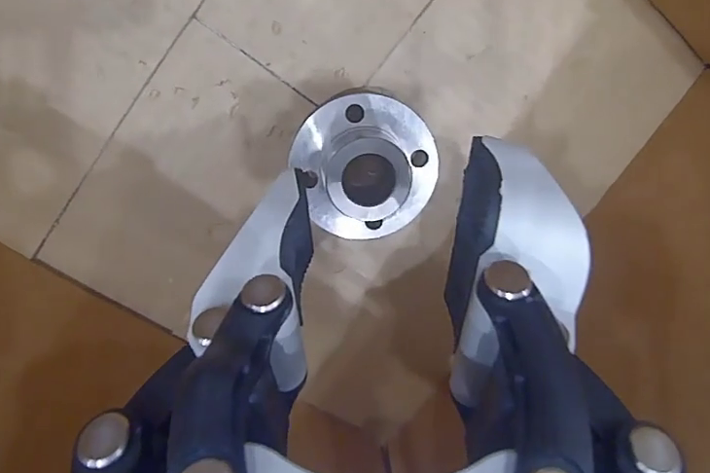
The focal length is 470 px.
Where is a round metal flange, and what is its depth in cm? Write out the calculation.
Pixel: (367, 177)
Opposite edges: (338, 95), (394, 232)
Apparent span = sqrt((394 - 338)^2 + (232 - 95)^2) = 148 px
Actual span ≈ 5.5 cm
Depth = focal length * actual span / apparent span = 470 * 5.5 / 148 = 17.5 cm
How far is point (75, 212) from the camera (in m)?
0.167
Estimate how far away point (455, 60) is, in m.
0.175
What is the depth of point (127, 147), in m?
0.163
